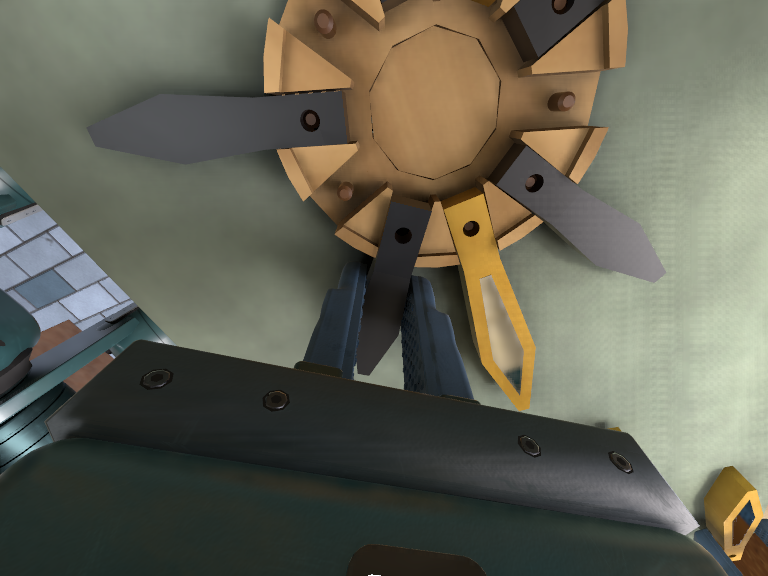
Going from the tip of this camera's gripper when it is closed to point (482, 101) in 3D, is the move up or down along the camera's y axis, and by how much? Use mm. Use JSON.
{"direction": "up", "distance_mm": 69}

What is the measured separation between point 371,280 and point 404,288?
0.049ft

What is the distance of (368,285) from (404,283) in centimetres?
1.6

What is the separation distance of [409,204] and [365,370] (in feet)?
0.285

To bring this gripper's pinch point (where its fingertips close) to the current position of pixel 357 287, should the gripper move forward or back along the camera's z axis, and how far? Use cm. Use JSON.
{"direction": "back", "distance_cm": 2.7}

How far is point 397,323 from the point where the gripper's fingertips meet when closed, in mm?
20

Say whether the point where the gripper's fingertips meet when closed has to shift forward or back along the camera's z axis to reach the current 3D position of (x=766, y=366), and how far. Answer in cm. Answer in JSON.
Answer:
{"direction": "forward", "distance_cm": 3.8}

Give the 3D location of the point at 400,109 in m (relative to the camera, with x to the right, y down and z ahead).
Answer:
(0.006, -0.067, 0.117)

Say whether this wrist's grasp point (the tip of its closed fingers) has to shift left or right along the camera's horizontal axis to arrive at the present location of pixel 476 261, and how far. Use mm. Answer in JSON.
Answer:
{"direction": "right", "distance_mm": 40}

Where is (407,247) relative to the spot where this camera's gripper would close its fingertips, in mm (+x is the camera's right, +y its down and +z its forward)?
(9, -16, -28)

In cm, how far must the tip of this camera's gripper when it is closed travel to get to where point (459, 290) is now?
4.0

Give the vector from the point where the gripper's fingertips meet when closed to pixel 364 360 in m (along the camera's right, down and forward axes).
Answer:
(-0.010, 0.037, 0.003)

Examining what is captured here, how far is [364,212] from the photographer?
12.3 centimetres

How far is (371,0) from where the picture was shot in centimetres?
9.1

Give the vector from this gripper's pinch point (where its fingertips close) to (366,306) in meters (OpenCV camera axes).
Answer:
(-0.008, 0.009, -0.013)

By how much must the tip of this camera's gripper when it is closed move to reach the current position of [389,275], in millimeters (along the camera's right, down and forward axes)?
(2, -5, -21)

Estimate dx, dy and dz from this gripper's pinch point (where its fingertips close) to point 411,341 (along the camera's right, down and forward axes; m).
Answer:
(0.010, 0.020, -0.039)

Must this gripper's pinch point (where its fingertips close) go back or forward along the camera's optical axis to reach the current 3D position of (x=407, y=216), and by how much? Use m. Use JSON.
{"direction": "back", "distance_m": 0.034}

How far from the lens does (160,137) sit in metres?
0.109

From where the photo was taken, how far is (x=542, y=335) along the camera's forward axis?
177 mm
